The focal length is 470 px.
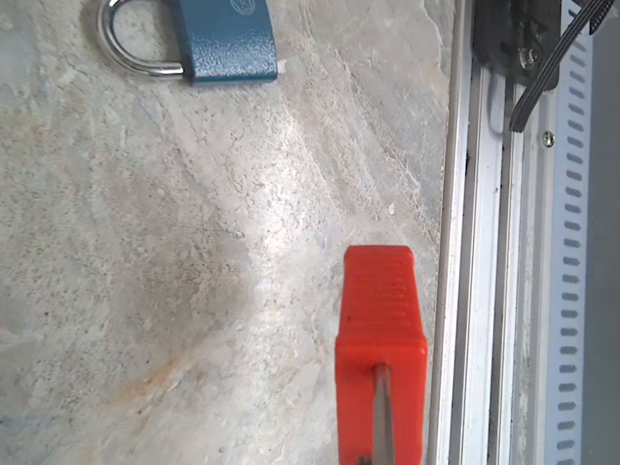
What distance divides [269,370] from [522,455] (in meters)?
0.172

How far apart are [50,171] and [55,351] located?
2.19 inches

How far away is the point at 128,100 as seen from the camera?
0.180 meters

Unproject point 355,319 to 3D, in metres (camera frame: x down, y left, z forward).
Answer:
(0.019, -0.011, 0.108)

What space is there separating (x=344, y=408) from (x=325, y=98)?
0.480 ft

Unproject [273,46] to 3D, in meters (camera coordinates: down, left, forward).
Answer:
(-0.071, 0.014, 0.191)

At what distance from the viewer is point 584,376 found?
29.6 cm

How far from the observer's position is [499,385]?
26.3 cm

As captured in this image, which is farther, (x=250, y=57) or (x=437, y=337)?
(x=437, y=337)

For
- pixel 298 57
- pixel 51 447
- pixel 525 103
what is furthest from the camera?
pixel 525 103

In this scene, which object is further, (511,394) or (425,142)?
(511,394)

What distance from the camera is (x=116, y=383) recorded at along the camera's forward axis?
176 millimetres

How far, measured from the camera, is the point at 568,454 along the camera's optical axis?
11.24 inches

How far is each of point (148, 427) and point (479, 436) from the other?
0.175 metres

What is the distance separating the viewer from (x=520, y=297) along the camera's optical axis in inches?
10.64

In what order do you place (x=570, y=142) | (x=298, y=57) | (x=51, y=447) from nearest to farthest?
(x=51, y=447) < (x=298, y=57) < (x=570, y=142)

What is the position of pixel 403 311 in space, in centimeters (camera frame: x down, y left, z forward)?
(1.8, -2.3, 10.9)

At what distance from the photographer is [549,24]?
0.270 m

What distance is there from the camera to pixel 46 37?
169 millimetres

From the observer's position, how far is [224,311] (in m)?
0.194

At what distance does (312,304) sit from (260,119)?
0.079m

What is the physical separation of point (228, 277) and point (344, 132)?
0.083 m
